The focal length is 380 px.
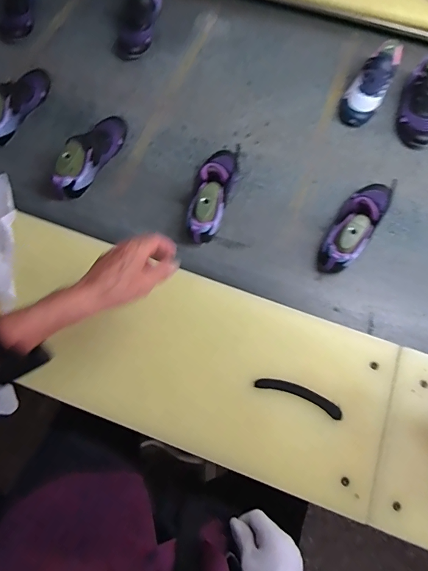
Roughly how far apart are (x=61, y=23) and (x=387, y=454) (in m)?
1.156

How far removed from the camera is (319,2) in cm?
95.1

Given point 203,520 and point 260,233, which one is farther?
point 260,233

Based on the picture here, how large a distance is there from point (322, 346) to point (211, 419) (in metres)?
0.206

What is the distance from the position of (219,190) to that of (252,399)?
0.374 metres

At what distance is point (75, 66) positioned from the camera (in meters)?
0.882

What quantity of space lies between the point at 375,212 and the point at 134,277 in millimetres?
443

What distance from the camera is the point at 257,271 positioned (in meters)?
0.734

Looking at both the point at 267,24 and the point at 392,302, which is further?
the point at 267,24

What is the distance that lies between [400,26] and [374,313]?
73.0 cm

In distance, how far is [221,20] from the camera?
3.162 feet

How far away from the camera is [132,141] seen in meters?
0.811

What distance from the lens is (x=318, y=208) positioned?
2.545ft

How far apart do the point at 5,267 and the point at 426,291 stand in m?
0.760

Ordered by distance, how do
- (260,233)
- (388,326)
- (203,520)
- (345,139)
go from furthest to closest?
(345,139) → (260,233) → (388,326) → (203,520)

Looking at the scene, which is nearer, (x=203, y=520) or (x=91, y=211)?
(x=203, y=520)

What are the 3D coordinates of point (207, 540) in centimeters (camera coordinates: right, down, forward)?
(-0.9, 34.6, 51.8)

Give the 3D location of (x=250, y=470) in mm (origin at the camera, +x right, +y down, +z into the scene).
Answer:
(55, 275, 565)

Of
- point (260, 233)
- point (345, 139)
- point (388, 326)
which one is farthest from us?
point (345, 139)

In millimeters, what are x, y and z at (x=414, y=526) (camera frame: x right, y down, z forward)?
(286, 342, 542)

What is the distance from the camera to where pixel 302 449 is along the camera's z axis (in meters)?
0.574

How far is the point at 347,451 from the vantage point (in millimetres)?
566

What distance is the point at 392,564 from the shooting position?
1152mm
